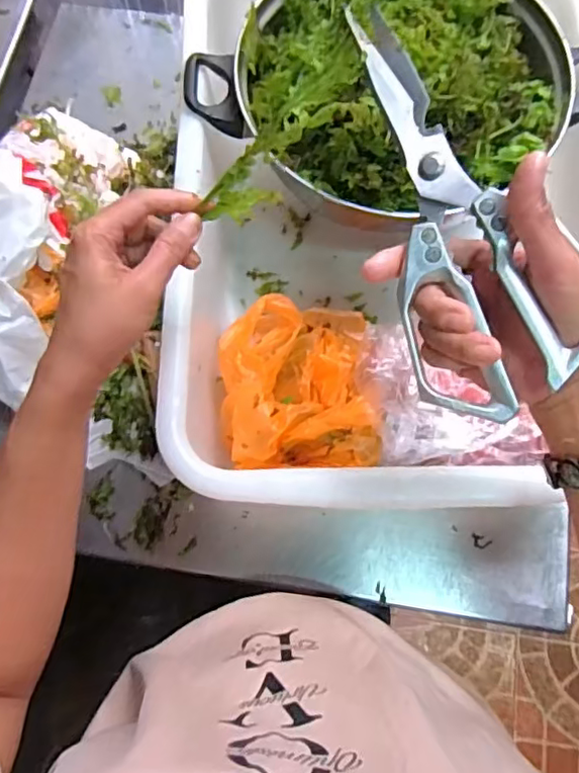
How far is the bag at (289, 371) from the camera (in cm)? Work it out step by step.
Edges: (279, 293), (279, 468)
True size ~ 14.8 cm
Apparent size = 468 - 293 = 175 px
Focal length ~ 600 px
Distance = focal length * true size / apparent size = 600 * 14.8 / 175 = 50.7 cm
